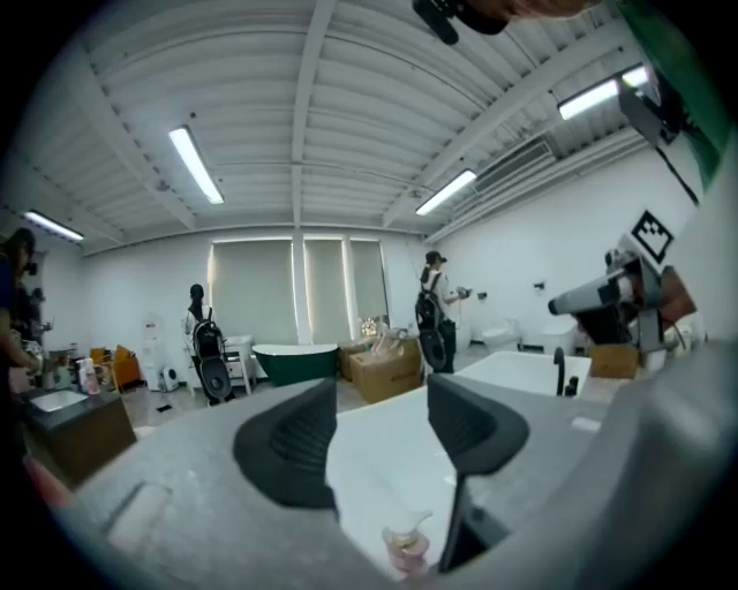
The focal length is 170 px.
What distance separates the spot at (444, 179) from the camera, in meters? Answer: 2.34 metres
Which of the spot at (305, 184) and the spot at (483, 265) is at the front, depth-wise? Answer: the spot at (305, 184)
which is nearer, the spot at (345, 439) or the spot at (391, 184) Answer: the spot at (345, 439)
